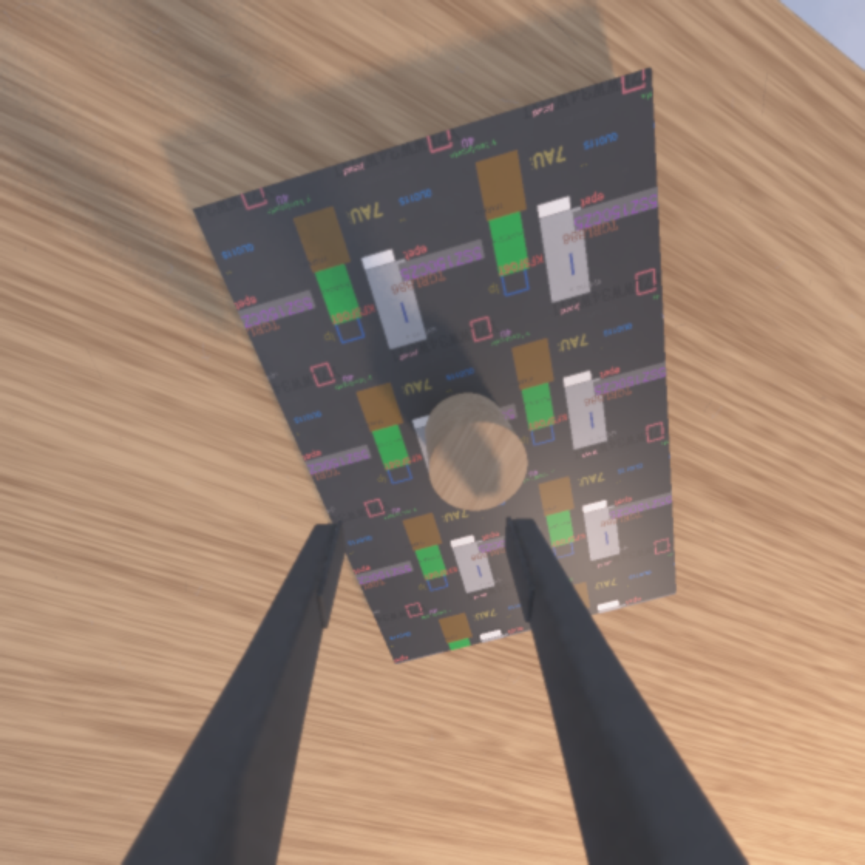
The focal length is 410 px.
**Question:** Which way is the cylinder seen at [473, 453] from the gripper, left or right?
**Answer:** right

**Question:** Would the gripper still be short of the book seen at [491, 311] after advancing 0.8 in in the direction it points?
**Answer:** Yep

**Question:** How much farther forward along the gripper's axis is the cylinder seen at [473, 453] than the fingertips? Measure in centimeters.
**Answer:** 1.1

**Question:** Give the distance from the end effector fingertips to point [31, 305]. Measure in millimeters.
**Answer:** 151

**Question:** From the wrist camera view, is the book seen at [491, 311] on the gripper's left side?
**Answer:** Nope

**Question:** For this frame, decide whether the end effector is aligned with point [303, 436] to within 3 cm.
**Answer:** Nope

